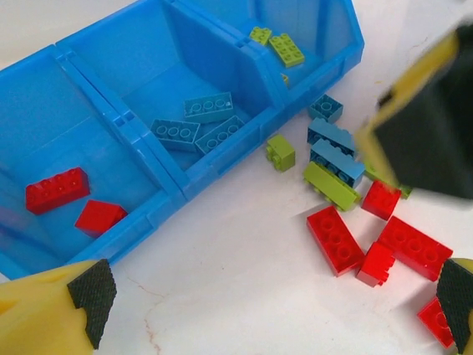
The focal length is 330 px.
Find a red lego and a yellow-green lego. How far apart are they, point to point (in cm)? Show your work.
Red lego: at (56, 191), depth: about 37.5 cm
Yellow-green lego: at (279, 150), depth: about 37.9 cm
Offset across the image: about 26.1 cm
Depth offset = 37.9 - 37.5 = 0.4 cm
Straight-line distance = sqrt(offset across the image^2 + depth offset^2) = sqrt(26.1^2 + 0.4^2) = 26.1 cm
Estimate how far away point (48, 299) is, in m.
0.070
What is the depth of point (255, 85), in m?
0.384
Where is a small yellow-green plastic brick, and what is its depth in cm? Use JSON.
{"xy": [285, 47], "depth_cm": 50.8}
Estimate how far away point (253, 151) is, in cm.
41.8
